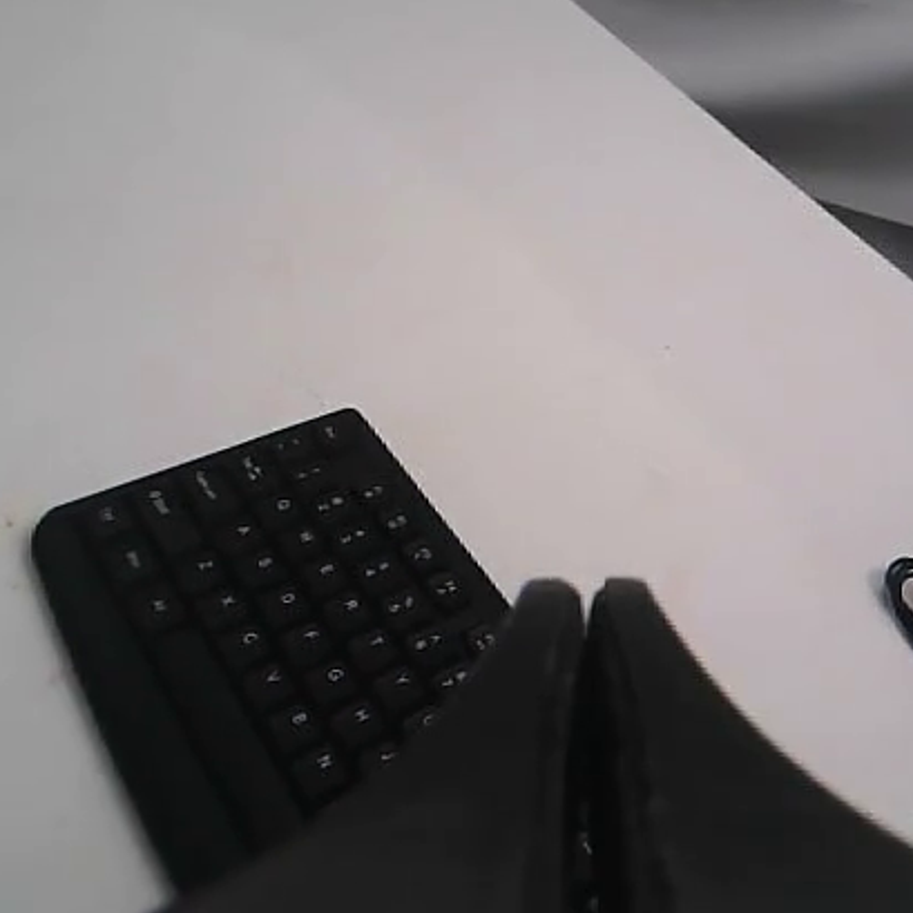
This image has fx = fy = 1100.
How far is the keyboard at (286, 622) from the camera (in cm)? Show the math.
Real size ≈ 14.8 cm
Edge pixels: (92, 714), (458, 541)
Apparent size = √((458 − 92)² + (714 − 541)²) = 405 px
Distance from the camera = focal length × real size ÷ apparent size = 1100 × 14.8 ÷ 405 = 40.2 cm
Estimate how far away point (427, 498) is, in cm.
47.4
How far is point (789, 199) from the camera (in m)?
0.77
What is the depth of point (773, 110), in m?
1.12
